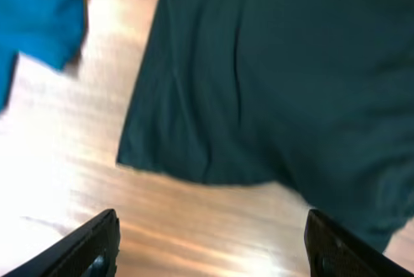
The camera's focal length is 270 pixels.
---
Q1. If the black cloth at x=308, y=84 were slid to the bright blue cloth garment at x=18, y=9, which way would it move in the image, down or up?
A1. Up.

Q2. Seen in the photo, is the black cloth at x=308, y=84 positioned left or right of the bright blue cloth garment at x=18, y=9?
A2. Right.

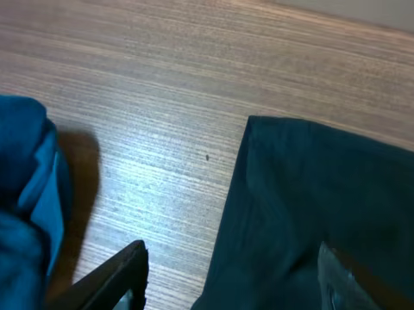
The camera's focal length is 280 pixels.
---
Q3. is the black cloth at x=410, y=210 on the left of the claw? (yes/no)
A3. No.

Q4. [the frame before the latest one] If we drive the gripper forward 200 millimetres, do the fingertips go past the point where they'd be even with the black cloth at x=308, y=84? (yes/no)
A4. No.

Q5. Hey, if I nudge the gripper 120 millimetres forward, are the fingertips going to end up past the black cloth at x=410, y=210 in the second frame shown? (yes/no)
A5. Yes.

